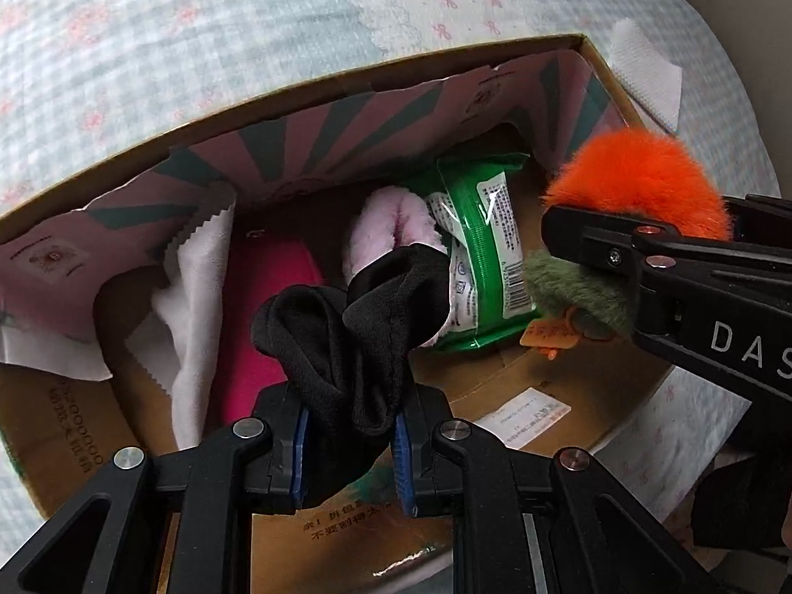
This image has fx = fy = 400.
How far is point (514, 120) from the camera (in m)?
0.237
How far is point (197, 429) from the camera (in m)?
0.146
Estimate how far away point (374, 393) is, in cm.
9.0
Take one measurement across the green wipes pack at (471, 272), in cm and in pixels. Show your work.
Physical size ~ 10.4 cm
Endpoints: (465, 158), (476, 348)
Size in pixels = sqrt((476 - 465)**2 + (348 - 158)**2) = 190 px
